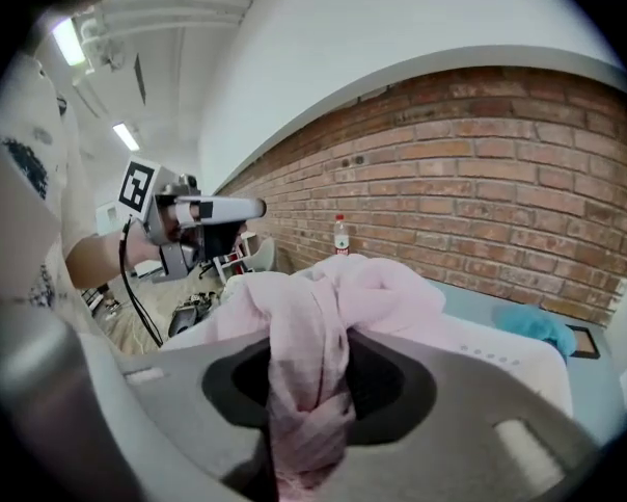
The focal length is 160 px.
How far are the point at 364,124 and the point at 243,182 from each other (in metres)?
1.507

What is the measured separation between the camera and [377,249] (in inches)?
25.55

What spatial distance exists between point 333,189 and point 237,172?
1207mm

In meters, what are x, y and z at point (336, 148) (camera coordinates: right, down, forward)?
(0.102, -0.454, 0.616)

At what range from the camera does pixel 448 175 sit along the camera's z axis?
35.3 centimetres

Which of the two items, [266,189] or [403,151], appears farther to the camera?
[266,189]

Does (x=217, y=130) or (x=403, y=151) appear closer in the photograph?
(x=403, y=151)

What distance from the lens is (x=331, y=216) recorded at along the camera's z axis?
0.788m

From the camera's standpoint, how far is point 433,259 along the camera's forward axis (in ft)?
1.557

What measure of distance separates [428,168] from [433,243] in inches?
9.77

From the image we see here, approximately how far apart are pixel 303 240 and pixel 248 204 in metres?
0.877

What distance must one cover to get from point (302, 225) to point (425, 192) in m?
0.720

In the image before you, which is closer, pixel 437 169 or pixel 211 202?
pixel 211 202

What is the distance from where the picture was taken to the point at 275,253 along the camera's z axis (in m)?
1.229

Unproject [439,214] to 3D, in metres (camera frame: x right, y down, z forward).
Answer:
(0.405, -0.117, 0.417)

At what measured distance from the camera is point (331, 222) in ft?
2.629

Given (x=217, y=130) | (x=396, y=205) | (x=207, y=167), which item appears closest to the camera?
(x=396, y=205)

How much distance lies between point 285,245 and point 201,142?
2774 mm

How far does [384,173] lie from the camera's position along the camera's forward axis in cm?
51.0

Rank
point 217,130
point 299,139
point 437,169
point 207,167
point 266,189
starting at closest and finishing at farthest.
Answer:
1. point 437,169
2. point 299,139
3. point 266,189
4. point 217,130
5. point 207,167

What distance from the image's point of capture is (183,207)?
5.85 inches

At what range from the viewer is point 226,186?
2.225 meters

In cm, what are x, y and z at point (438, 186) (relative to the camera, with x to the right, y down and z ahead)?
(38.7, -20.0, 38.9)
